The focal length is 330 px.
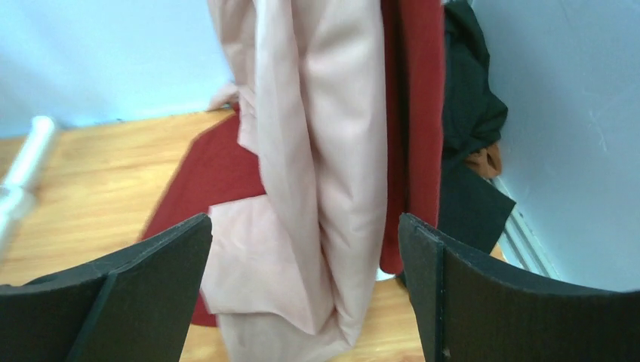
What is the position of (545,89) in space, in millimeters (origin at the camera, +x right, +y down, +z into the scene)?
(276, -109, 387)

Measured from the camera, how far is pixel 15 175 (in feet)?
1.615

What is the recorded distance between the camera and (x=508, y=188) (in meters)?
0.488

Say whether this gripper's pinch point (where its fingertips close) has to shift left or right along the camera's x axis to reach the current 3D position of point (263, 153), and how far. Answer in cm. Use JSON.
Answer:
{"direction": "left", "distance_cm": 2.0}

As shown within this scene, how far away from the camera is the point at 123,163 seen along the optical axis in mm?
528

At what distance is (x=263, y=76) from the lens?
13.3 centimetres

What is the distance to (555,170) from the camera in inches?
15.39

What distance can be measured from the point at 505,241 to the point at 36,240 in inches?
24.94

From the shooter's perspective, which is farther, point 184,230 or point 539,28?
point 539,28

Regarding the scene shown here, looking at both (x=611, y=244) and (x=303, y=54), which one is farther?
(x=611, y=244)

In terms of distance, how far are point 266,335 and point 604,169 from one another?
1.254ft

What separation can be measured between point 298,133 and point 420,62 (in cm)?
5.9

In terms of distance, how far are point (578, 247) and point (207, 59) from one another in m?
0.600

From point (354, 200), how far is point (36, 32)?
0.594 metres

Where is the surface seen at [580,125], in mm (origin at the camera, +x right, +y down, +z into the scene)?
(284, -58, 346)

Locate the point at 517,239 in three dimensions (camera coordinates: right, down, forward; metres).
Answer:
(0.268, 0.080, 0.430)

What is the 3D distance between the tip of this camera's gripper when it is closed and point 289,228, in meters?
0.040

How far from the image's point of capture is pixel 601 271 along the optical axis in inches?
13.70

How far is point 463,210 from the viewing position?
427mm

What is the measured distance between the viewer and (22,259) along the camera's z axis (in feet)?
1.407

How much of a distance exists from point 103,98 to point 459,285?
2.226 ft

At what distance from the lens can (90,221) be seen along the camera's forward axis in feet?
1.507

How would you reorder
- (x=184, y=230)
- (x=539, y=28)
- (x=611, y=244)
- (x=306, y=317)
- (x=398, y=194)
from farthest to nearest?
1. (x=539, y=28)
2. (x=611, y=244)
3. (x=306, y=317)
4. (x=398, y=194)
5. (x=184, y=230)

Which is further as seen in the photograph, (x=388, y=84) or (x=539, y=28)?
(x=539, y=28)

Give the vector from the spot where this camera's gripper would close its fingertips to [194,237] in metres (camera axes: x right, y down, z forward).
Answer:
(-0.043, 0.004, -0.021)

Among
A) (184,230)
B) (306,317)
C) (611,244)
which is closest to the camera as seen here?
(184,230)

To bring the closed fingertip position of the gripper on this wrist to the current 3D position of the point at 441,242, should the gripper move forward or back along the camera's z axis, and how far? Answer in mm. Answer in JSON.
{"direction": "back", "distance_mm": 44}
